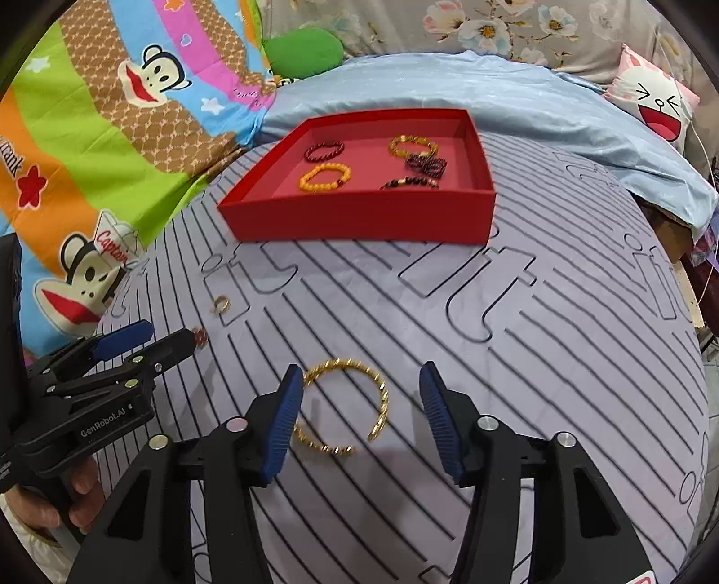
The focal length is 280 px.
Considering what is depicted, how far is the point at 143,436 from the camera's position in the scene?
15.6 cm

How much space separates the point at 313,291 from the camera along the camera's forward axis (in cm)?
20.9

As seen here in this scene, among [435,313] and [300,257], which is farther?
[300,257]

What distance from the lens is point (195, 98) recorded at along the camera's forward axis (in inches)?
15.92

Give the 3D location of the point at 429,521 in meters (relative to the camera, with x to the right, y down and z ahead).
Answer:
(0.035, 0.113, 0.107)

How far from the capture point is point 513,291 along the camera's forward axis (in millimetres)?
177

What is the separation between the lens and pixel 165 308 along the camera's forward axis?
23.4cm

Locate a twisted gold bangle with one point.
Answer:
(346, 407)

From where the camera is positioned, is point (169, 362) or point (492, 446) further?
point (169, 362)

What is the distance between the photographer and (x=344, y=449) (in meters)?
0.140

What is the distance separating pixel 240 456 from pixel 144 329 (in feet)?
0.584

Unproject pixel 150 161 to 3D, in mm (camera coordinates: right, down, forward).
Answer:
(-400, -266, 364)

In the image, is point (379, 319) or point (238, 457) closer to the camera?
point (238, 457)

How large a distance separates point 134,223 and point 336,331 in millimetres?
408

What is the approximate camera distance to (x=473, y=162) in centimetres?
25.9

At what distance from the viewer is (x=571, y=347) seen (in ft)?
0.466

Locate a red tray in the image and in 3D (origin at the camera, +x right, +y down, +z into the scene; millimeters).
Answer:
(360, 220), at (-1, -64, 212)

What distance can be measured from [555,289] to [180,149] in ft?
2.075

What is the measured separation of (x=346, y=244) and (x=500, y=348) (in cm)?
14.7
